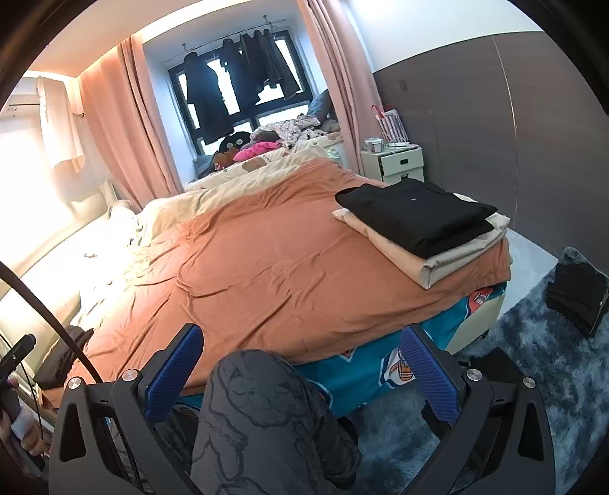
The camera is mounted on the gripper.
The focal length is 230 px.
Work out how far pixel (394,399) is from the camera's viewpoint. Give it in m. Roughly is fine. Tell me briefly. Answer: Around 0.6 m.
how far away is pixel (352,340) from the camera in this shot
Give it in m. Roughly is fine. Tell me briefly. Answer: 0.4 m or so.
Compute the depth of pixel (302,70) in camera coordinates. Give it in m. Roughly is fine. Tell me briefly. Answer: The camera is 1.8 m from pixel (302,70).
